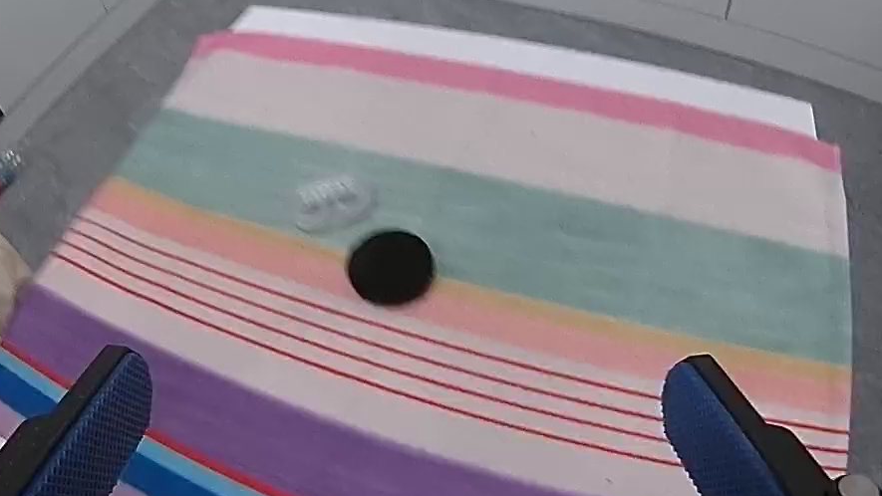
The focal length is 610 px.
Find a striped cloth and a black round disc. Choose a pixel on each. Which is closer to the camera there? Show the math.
Striped cloth: at (450, 447), depth ≈ 30.8 cm
Black round disc: at (389, 267), depth ≈ 38.0 cm
Depths: 30.8 < 38.0
Closer to the camera: striped cloth
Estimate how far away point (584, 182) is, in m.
0.414
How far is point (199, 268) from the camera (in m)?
0.400
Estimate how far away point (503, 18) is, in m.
1.290
